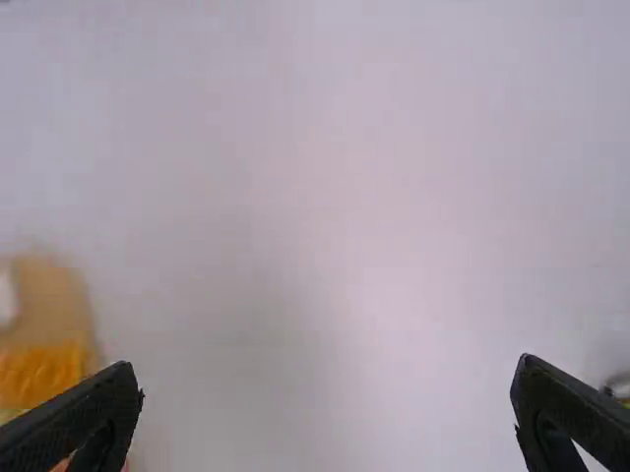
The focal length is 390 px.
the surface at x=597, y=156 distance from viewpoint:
29 centimeters
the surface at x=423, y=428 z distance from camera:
25 centimeters
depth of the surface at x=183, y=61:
28 centimeters
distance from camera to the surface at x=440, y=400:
25 centimeters
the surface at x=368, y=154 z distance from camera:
28 centimeters
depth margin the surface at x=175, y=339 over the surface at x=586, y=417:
18 centimeters
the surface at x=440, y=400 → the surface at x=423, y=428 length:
2 centimeters
